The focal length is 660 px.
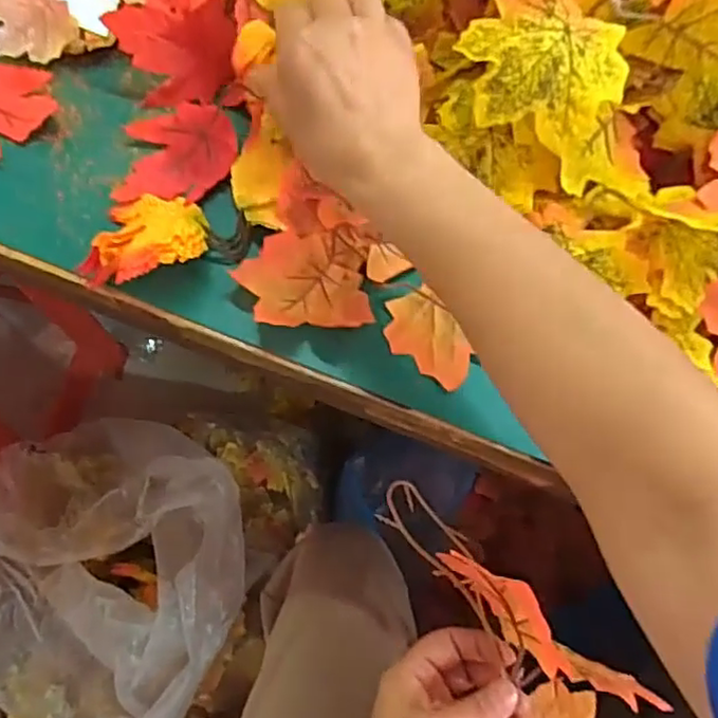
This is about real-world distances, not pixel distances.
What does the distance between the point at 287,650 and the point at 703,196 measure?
453mm

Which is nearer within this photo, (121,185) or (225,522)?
(121,185)

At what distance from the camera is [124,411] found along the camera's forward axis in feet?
3.98

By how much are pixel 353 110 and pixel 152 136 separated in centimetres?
20.8

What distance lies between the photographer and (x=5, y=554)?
765mm

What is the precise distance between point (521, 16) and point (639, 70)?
0.10 meters

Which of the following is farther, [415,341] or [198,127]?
[198,127]

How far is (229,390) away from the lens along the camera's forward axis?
1.20m

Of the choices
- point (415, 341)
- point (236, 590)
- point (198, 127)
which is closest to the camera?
point (415, 341)

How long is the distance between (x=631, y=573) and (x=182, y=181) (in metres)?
0.38

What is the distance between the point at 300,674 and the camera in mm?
536

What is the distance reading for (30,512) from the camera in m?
0.84

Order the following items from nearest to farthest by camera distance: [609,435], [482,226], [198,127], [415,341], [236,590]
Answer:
[609,435] → [482,226] → [415,341] → [198,127] → [236,590]

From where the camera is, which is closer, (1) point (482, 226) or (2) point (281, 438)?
(1) point (482, 226)

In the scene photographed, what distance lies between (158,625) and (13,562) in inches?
11.71

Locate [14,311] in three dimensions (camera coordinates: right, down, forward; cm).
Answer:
(-70.3, -9.3, 125.3)

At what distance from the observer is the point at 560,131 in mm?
413

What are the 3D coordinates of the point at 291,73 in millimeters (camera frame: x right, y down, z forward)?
(-41, -154, 372)

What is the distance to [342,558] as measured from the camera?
0.61 metres

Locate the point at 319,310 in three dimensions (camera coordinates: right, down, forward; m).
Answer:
(-0.031, -0.030, 0.447)

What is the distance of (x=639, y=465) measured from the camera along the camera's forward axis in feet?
0.90

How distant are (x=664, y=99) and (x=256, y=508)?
0.67m

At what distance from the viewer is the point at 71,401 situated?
102.3 centimetres
